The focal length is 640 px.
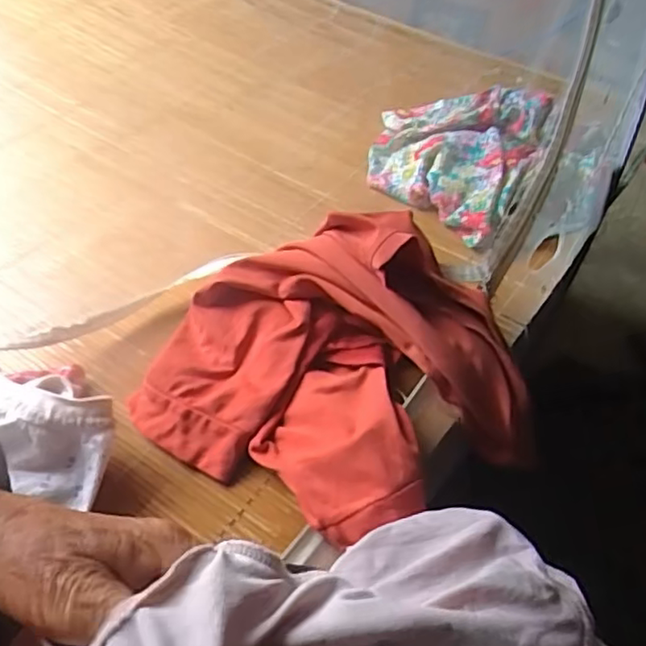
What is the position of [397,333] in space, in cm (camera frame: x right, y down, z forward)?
(6.3, 0.9, 54.7)

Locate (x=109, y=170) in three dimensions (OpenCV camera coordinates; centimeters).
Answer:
(-25.5, -18.2, 76.8)

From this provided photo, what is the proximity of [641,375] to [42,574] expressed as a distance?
3.694 ft

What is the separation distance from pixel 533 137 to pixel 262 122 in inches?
13.78

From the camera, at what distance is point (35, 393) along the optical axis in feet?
1.567

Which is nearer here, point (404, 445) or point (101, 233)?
point (404, 445)

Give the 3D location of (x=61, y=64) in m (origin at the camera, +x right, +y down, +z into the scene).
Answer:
(-0.370, -0.365, 0.910)

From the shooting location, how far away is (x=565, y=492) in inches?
39.56

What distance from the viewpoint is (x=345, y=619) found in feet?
0.905

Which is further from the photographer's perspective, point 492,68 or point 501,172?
point 492,68

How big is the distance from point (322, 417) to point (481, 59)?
2.524 ft

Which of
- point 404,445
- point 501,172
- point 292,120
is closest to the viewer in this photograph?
point 404,445

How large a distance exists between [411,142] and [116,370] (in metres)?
0.463

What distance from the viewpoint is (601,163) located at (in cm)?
76.2

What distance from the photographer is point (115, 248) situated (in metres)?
0.681

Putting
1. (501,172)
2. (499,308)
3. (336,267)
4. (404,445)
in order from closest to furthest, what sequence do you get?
1. (404,445)
2. (336,267)
3. (499,308)
4. (501,172)

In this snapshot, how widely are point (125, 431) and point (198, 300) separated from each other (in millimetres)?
133

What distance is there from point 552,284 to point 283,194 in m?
0.321

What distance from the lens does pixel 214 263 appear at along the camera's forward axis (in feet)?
2.051

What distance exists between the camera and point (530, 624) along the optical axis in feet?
1.036

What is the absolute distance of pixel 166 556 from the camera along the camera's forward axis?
0.268m

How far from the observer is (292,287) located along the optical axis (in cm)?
58.6

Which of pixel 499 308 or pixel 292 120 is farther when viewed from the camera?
pixel 292 120
